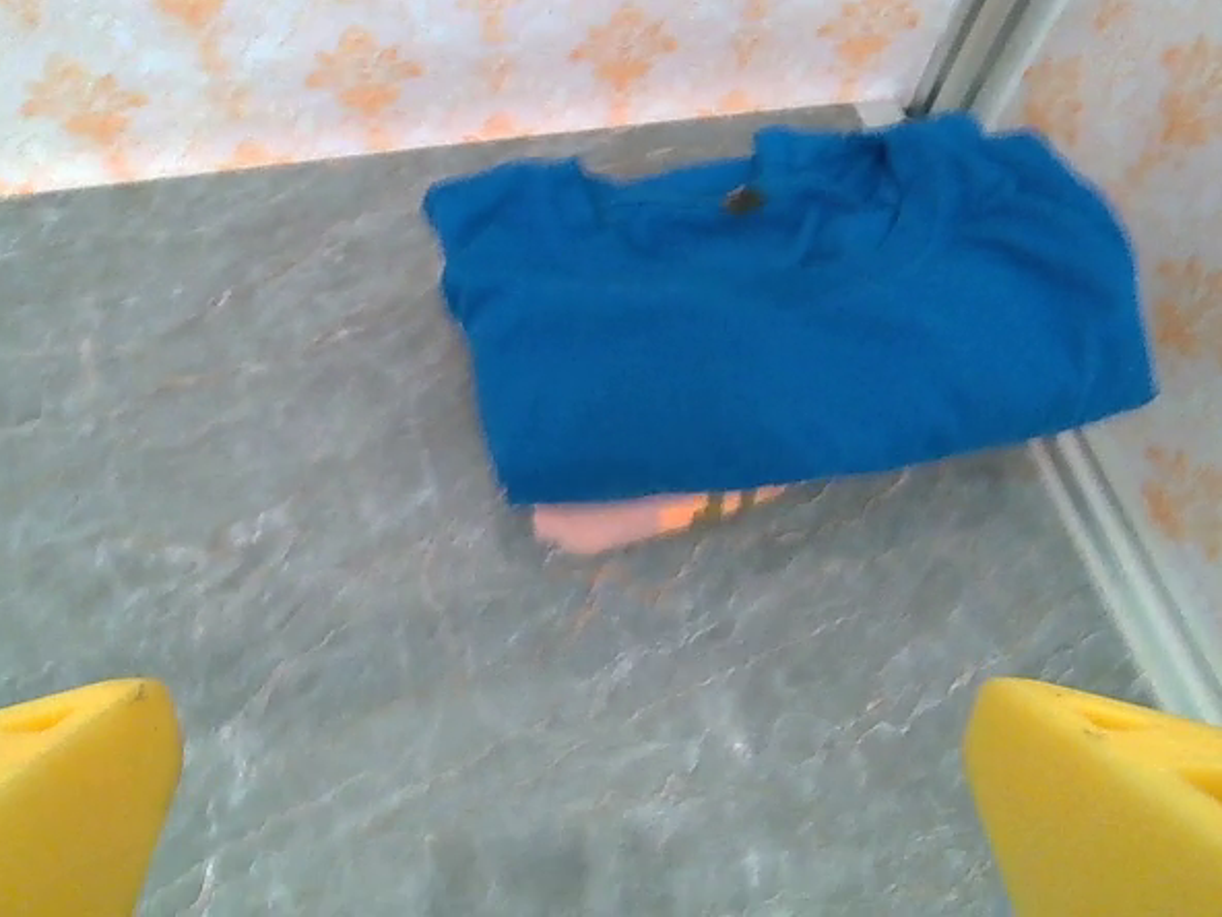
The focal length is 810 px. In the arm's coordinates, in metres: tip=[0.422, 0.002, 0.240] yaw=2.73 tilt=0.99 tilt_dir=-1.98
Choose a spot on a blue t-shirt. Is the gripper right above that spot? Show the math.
Blue t-shirt: at (907, 296)
Where the gripper would land: (570, 832)
Offset right in the picture ~ 0.127 m
Offset up in the picture ~ 0.176 m
Picture right, in the arm's axes = (cos(yaw), sin(yaw)) = (cos(2.73), sin(2.73)) = (-0.916, 0.400)
Picture up, in the arm's axes = (-sin(yaw), cos(yaw)) = (-0.400, -0.916)
Move = offset right * picture right + offset up * picture up = 0.127 * (-0.916, 0.400) + 0.176 * (-0.400, -0.916) = (-0.187, -0.110) m
Goal = tip + move = (0.422, 0.002) + (-0.187, -0.110) = (0.235, -0.108) m
Distance to move = sqrt((-0.187)**2 + (-0.110)**2) = 0.217 m
Lined up (within 0.02 m)? 0.217 >= 0.02, so no
